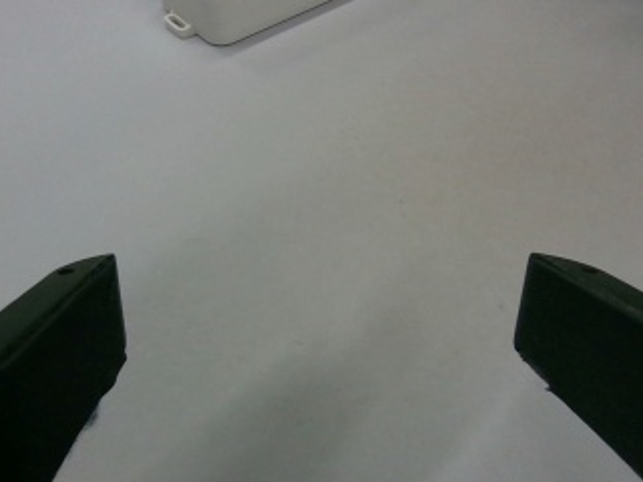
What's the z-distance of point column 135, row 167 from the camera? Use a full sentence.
Relative to the camera, point column 135, row 167 sits at a depth of 19.3 cm.
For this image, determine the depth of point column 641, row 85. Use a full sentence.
The photo places point column 641, row 85 at a depth of 24.3 cm.
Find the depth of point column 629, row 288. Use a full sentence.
Point column 629, row 288 has a depth from the camera of 8.0 cm.
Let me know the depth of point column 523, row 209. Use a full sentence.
Relative to the camera, point column 523, row 209 sits at a depth of 18.9 cm.
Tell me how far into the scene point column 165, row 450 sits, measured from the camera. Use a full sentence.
In camera coordinates, point column 165, row 450 has a depth of 12.8 cm.
